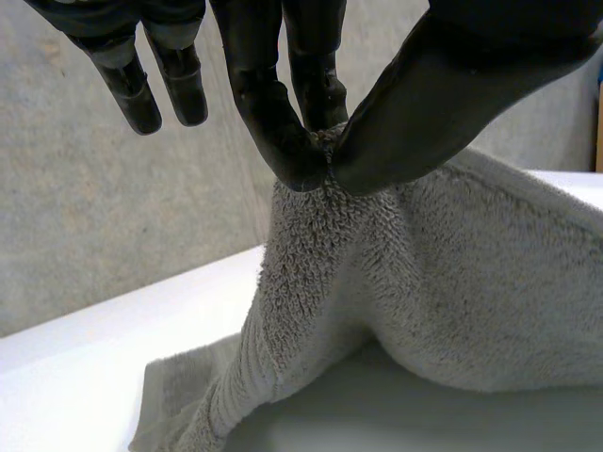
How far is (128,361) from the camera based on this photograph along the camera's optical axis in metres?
0.457

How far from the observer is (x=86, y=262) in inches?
24.93

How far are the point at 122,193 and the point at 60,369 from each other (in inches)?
11.73

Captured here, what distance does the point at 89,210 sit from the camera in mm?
622

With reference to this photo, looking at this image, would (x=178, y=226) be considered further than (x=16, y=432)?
Yes

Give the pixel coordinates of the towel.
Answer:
(425, 282)

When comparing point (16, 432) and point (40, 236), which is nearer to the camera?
point (16, 432)

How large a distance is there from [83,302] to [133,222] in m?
0.163

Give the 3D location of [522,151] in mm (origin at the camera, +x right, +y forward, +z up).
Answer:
(661, 1103, 235)

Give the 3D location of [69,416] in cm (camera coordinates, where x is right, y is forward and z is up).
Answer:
(-24.2, 38.0, -19.5)

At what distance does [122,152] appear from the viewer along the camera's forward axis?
62.7 centimetres

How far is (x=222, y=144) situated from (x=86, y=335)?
0.394 m

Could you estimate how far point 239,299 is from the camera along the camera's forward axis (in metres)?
0.566

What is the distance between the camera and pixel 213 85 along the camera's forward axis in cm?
67.4

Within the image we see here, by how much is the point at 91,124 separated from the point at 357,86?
52.9 cm

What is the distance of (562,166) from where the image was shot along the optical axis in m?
1.218

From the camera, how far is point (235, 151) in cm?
71.5

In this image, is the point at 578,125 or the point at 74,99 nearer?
the point at 74,99
